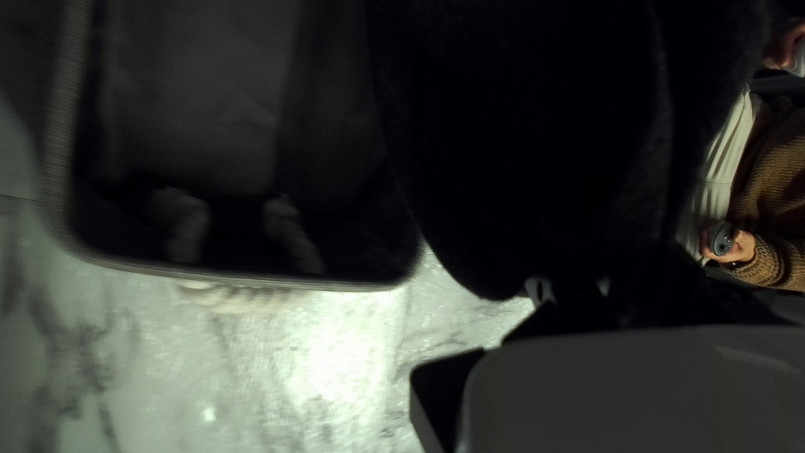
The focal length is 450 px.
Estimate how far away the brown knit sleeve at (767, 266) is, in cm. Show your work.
Actual span: about 14.0 cm
Endpoints: (765, 286), (771, 235)
Apparent span = sqrt((771 - 765)^2 + (286 - 235)^2) = 51 px
Distance = focal length * actual span / apparent span = 450 * 14.0 / 51 = 123.5 cm
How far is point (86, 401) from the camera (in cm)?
31.9
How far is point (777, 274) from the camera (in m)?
1.194
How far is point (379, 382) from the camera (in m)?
0.452
